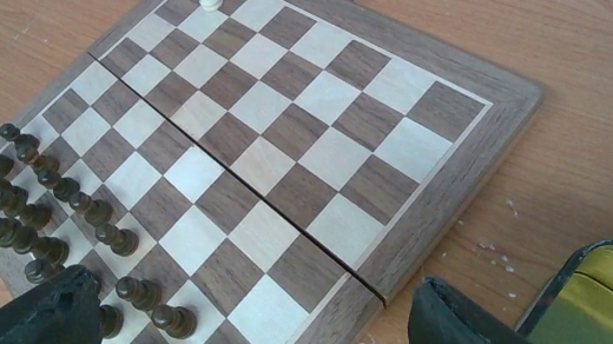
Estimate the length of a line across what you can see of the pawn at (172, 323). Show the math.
Actual span ≈ 1.4 cm
Edges: (169, 336), (177, 307)
Span in the image = sqrt((177 - 169)^2 + (336 - 307)^2) = 30 px
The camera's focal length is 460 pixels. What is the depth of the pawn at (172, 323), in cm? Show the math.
Depth = focal length * actual span / span in the image = 460 * 1.4 / 30 = 21.5 cm
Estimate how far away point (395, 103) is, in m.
0.269
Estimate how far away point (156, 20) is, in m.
0.365
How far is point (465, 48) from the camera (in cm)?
30.3
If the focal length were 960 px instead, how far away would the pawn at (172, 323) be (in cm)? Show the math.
Depth = focal length * actual span / span in the image = 960 * 1.4 / 30 = 44.8 cm
